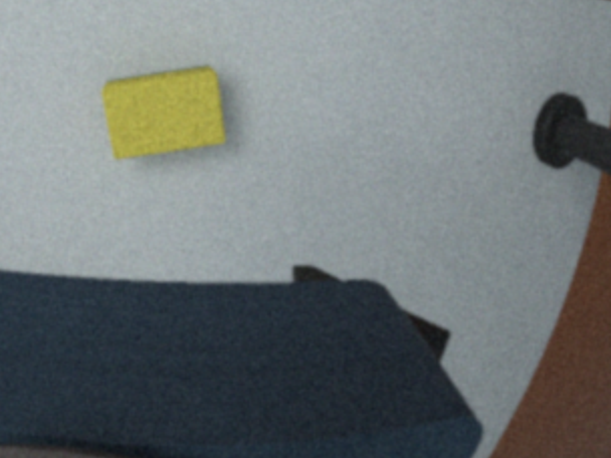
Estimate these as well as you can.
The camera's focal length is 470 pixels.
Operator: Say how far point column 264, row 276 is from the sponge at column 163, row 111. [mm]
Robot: 211 millimetres
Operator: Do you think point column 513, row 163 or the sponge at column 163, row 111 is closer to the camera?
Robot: the sponge at column 163, row 111
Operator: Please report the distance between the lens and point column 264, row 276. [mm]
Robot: 484 millimetres
